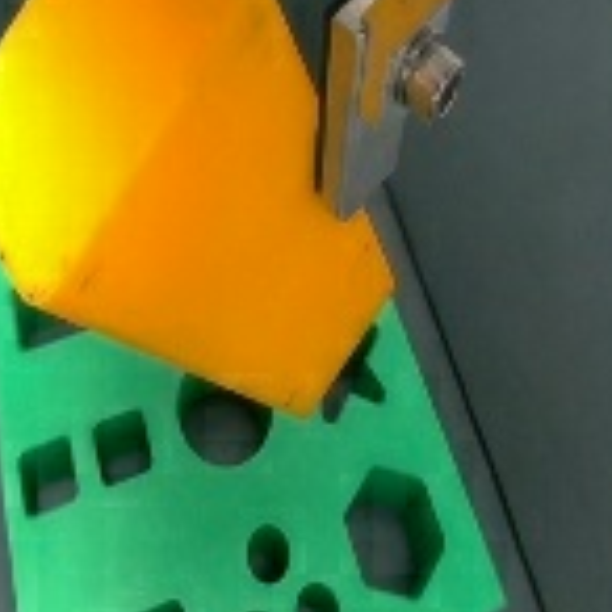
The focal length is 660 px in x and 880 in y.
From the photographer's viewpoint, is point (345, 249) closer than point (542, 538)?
Yes

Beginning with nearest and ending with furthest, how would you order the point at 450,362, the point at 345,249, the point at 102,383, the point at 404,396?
the point at 345,249 → the point at 102,383 → the point at 404,396 → the point at 450,362

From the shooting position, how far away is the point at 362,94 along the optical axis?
130 mm

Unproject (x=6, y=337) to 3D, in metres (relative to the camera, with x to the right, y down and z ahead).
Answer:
(-0.167, 0.013, 0.354)

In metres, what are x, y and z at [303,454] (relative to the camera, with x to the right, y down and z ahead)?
(-0.002, 0.059, 0.358)

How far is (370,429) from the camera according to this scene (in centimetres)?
37.0

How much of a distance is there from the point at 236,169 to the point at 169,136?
0.023 meters

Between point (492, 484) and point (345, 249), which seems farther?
point (492, 484)

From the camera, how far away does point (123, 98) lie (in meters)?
0.111

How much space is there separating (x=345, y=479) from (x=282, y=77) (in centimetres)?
25.2

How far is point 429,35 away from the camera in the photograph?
0.395ft

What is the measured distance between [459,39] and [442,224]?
10.1cm

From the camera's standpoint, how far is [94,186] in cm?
11.1

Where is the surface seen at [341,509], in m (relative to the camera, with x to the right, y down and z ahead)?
(0.018, 0.079, 0.351)

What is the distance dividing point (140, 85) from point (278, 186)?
4.6 centimetres

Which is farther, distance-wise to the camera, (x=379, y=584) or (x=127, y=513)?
(x=379, y=584)

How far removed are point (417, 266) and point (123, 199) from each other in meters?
0.377

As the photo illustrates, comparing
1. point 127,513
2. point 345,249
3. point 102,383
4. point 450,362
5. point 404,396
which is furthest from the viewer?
point 450,362

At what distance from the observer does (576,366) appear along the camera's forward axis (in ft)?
1.298

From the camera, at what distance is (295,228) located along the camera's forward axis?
169 mm

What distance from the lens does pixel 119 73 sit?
0.368 ft

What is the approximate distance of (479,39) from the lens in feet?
1.487
